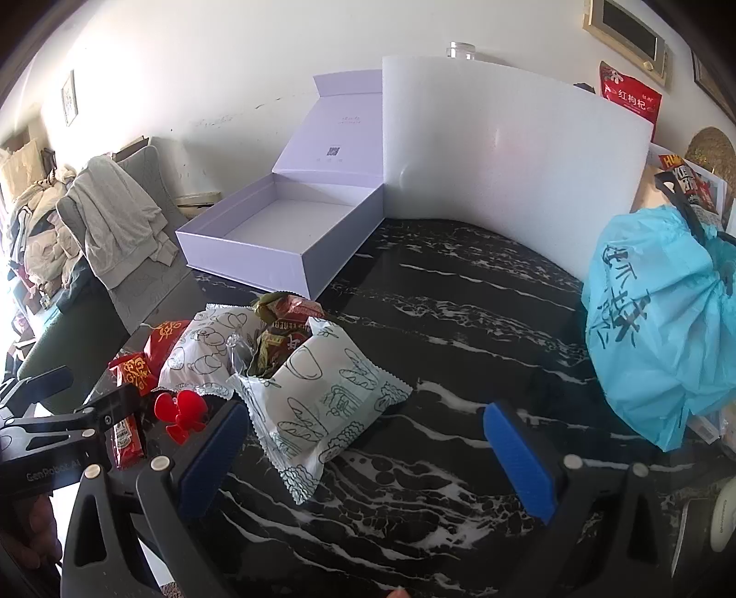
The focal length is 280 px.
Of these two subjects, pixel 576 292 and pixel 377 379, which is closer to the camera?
pixel 377 379

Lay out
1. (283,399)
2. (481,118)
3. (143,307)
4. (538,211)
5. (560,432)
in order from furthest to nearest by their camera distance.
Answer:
(143,307) → (538,211) → (481,118) → (560,432) → (283,399)

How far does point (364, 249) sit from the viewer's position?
356 millimetres

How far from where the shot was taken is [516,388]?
0.213m

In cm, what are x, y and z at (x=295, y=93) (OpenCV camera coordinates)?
(-18.6, -59.1, 55.8)

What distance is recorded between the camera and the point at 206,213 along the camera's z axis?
13.89 inches

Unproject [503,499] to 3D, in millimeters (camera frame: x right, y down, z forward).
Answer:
(96, 127, 150)

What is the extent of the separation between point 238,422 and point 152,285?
35.99 inches

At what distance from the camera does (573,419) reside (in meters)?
0.184

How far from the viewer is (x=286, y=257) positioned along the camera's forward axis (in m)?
0.258

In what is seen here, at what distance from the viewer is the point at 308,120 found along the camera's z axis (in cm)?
45.7

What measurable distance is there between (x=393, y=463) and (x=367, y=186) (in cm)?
38.0

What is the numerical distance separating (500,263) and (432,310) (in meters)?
0.133

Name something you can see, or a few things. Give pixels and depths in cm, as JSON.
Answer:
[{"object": "black marble counter", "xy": [460, 322], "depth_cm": 26.7}]

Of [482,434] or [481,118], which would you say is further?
[481,118]

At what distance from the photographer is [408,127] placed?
30.3 cm

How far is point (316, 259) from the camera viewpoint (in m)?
0.276

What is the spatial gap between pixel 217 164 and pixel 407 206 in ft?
2.658
